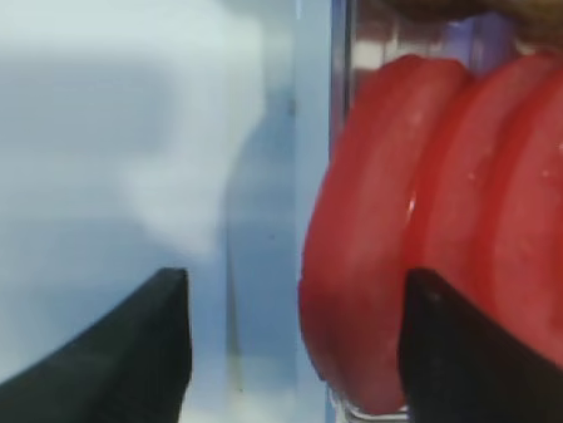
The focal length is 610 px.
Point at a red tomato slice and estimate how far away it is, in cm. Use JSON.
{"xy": [351, 280], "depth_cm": 11.2}
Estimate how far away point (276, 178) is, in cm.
17.2
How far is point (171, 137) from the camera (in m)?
0.167
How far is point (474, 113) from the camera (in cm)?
12.8
